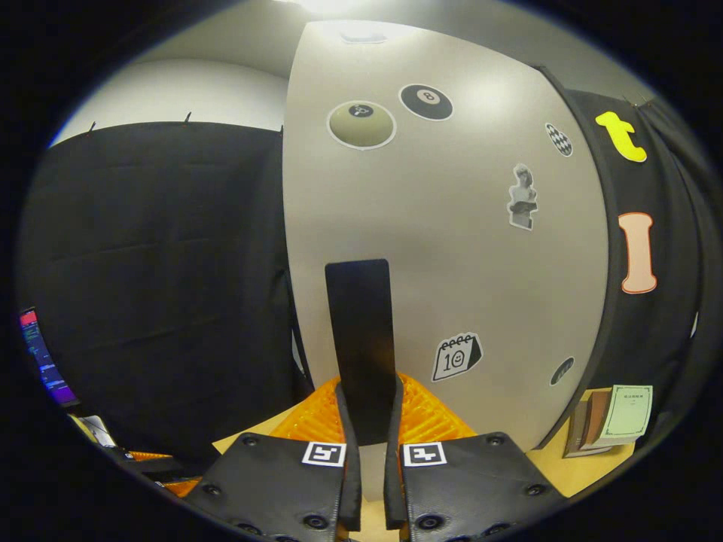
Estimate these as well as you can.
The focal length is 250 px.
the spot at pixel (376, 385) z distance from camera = 10.4 centimeters
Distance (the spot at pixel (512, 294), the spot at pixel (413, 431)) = 12.7 centimeters
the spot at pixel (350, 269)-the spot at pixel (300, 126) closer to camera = the spot at pixel (350, 269)
